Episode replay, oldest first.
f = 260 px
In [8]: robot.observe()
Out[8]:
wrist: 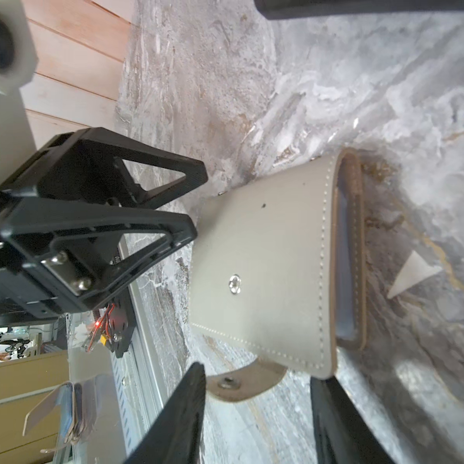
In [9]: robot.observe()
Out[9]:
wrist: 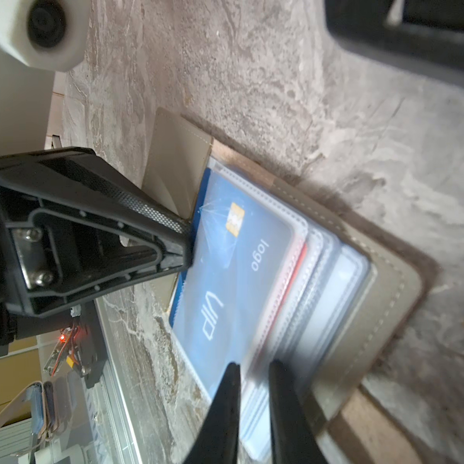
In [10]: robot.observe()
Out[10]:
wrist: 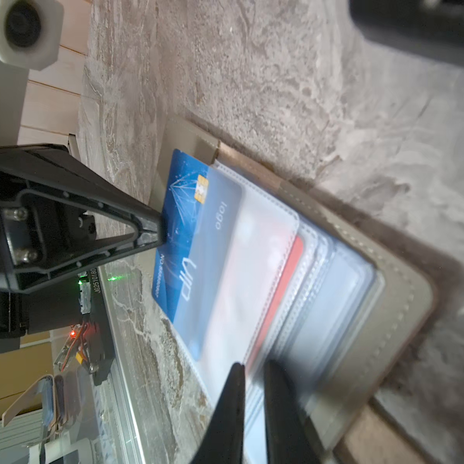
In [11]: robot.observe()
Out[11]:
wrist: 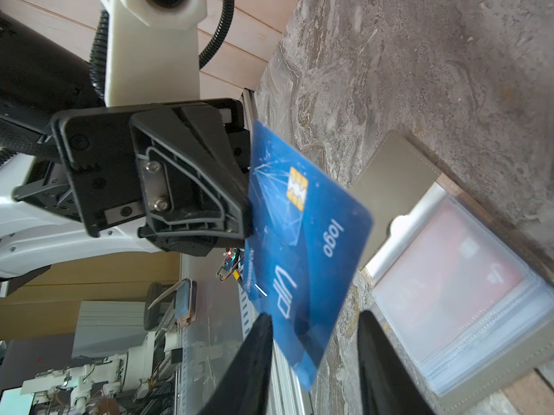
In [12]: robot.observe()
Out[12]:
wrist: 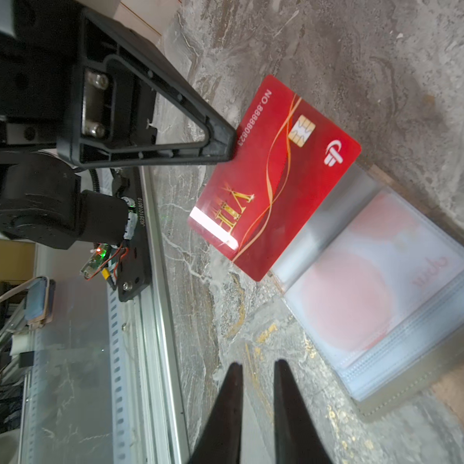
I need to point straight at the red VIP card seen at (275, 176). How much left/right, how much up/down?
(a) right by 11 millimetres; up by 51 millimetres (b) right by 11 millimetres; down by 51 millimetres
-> (a)
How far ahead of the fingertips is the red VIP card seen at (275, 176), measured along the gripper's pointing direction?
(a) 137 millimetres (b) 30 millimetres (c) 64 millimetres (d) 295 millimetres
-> (c)
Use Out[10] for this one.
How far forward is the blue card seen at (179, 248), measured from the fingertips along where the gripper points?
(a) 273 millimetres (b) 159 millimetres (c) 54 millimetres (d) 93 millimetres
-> (c)
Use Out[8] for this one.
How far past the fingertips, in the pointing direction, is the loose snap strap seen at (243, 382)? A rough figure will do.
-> 12 millimetres.
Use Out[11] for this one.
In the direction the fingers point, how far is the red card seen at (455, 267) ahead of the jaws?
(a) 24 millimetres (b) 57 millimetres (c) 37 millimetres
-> (b)
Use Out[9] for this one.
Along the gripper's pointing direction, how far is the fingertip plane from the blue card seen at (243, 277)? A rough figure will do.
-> 19 millimetres.
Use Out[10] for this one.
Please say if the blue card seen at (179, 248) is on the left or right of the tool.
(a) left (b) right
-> (a)
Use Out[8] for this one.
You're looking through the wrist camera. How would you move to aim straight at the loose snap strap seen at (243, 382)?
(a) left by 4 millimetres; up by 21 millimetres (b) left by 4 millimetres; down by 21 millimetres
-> (b)
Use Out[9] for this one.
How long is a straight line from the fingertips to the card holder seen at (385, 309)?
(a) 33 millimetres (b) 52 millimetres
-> (b)
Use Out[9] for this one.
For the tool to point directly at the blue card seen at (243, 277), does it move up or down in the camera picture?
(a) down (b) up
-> (b)
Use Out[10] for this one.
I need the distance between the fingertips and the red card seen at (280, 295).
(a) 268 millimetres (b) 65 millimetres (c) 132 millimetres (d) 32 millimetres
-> (d)
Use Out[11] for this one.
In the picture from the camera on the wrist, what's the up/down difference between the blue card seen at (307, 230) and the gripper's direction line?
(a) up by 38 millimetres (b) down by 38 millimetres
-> (a)
